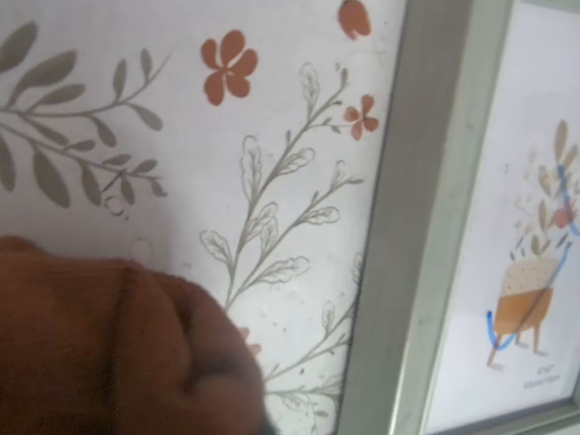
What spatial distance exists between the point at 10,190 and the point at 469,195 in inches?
4.55

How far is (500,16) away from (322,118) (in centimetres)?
5.0

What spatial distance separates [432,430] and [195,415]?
127 millimetres

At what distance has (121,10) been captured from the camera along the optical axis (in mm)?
76

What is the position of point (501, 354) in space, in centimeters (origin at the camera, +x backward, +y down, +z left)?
(-17.4, 4.6, -7.4)

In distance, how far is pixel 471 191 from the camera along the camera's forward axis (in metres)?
0.12

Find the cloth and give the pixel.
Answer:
[22,390]

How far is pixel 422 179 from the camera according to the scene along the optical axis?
119 millimetres

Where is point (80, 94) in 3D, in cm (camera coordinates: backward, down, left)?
(-7.7, -2.4, 4.3)

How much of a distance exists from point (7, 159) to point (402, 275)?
0.344ft

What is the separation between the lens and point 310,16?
0.10 metres

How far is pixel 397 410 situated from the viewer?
0.14 metres

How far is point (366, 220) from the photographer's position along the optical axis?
126mm

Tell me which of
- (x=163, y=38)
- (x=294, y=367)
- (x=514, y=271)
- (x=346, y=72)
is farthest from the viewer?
(x=514, y=271)

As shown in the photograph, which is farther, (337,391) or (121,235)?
(337,391)

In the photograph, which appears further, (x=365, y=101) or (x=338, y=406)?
(x=338, y=406)

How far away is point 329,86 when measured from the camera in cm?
10.6

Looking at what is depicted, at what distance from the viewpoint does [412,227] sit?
0.402 ft
